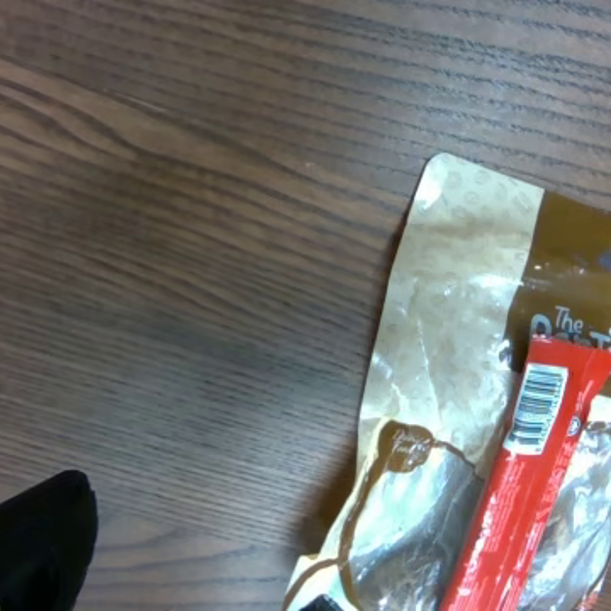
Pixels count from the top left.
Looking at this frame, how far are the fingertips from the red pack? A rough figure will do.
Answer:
approximately 11 centimeters
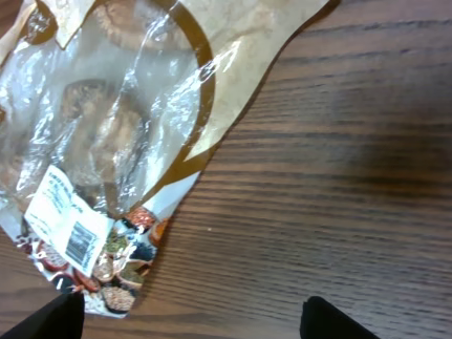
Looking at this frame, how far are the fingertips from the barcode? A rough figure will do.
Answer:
approximately 9 centimeters
